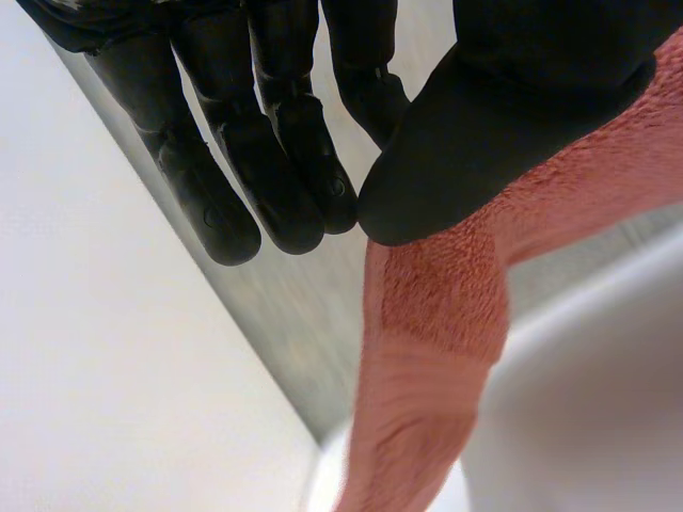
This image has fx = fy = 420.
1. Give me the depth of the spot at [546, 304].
About 61.3 centimeters from the camera.
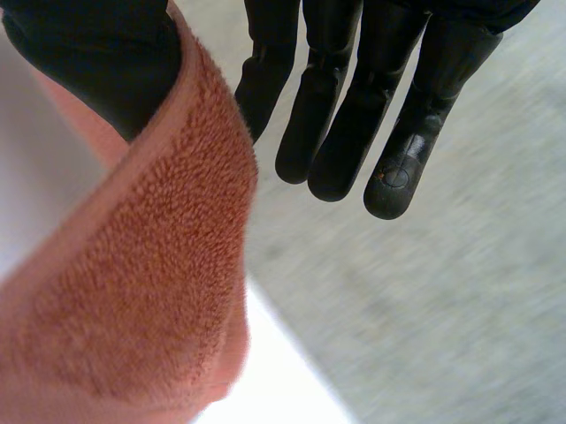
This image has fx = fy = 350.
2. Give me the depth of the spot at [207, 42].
About 67.0 centimeters from the camera.
